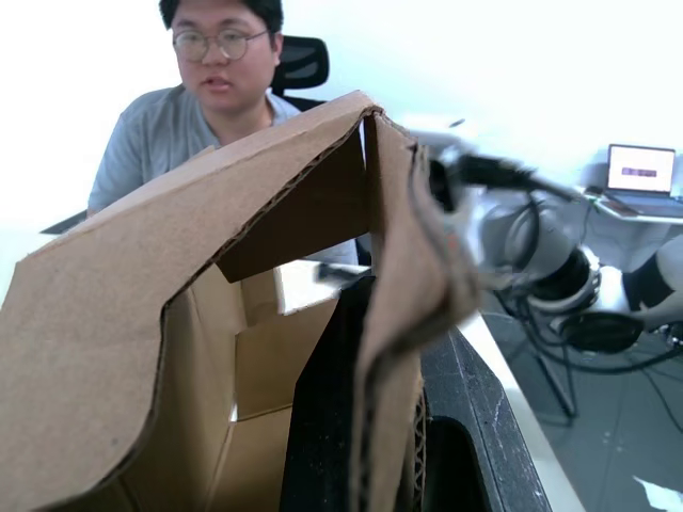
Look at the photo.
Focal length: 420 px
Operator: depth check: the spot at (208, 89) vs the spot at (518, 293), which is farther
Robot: The spot at (208, 89).
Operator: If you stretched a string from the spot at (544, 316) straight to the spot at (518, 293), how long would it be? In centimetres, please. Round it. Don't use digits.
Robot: Four centimetres.
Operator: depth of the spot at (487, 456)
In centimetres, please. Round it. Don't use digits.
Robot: Six centimetres.
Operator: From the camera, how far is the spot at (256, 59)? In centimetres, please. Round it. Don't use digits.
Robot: Seventy-seven centimetres.
